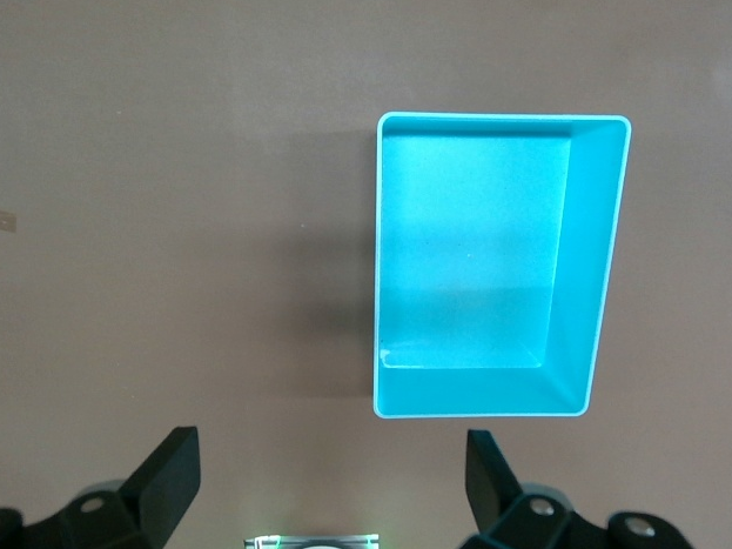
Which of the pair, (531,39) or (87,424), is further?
(87,424)

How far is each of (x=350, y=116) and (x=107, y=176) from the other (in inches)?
11.42

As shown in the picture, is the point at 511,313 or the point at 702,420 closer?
the point at 511,313

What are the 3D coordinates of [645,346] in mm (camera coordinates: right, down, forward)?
(370, 95, 595)

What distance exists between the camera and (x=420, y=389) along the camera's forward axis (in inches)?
21.56

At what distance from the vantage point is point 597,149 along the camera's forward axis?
1.546 feet

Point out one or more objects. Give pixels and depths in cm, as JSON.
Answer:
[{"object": "bin", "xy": [590, 262], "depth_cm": 48.8}]

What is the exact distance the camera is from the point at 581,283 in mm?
506

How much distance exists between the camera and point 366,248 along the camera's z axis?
21.77 inches

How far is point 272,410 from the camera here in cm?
60.6

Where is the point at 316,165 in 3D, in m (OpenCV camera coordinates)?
(-0.057, -0.126, 0.527)

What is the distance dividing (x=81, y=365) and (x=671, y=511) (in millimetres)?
858

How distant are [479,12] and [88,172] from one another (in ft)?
1.558

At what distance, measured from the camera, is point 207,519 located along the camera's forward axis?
0.649 meters

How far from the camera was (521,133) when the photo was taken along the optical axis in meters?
0.520

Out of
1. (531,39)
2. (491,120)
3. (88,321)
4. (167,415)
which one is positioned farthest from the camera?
(167,415)

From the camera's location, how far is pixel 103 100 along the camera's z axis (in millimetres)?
503

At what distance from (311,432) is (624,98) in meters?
0.564
